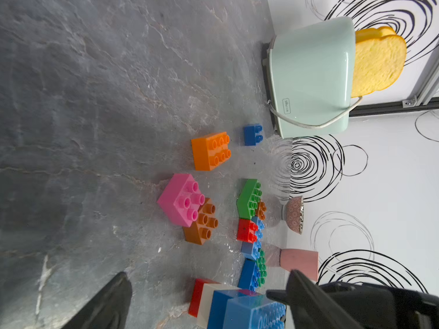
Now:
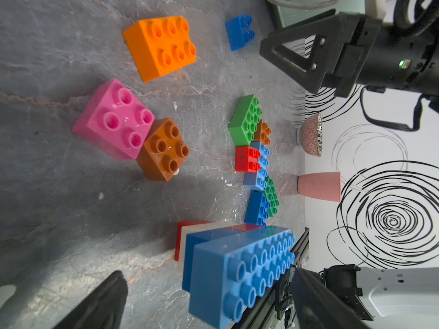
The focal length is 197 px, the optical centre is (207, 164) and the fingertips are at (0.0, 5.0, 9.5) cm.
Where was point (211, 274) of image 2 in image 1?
[239, 324]
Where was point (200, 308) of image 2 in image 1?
out of view
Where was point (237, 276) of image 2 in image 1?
[258, 328]
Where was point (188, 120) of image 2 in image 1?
[214, 196]
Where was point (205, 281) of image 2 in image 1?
out of view
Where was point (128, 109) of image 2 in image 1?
[195, 194]
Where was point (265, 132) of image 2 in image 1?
[262, 209]
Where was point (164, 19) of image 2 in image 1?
[218, 135]
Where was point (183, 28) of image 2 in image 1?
[226, 140]
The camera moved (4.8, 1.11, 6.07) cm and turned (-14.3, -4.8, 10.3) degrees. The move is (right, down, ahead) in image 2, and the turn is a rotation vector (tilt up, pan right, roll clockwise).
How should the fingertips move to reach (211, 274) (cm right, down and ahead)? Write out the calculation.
Same point in image 1: (239, 324)
Lens distortion: small
Corrected for the turn = (239, 324) rotated by (14.3, 4.8, -10.3) degrees = (271, 249)
Disparity in x = 271 - 211 = 60 px
Pixels from centre = 271 - 207 = 64 px
Depth = (focal length * move right - pixels from centre * move ahead) / disparity = (197 * 4.8 - 64 * 6.07) / 60 = (945.6 - 388.48) / 60 = 557.12 / 60 = 9.3 cm
Right of the camera: about 0.2 cm
Down from the camera: about 4.9 cm
From the fingertips = (right, down, depth) - fingertips = (0.2, 4.9, 9.3) - (0.0, 5.0, 9.5) = (0.2, -0.1, -0.2) cm
Between the fingers? yes
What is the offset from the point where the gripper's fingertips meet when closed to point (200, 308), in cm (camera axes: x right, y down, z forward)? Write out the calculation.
Same point in image 1: out of view, so can't triangulate
Depth by eye: about 9.4 cm
Right of the camera: about -0.4 cm
Down from the camera: about 6.5 cm
From the fingertips = (right, down, depth) - fingertips = (-0.4, 6.5, 9.4) - (0.0, 5.0, 9.5) = (-0.4, 1.5, -0.1) cm
Between the fingers? maybe
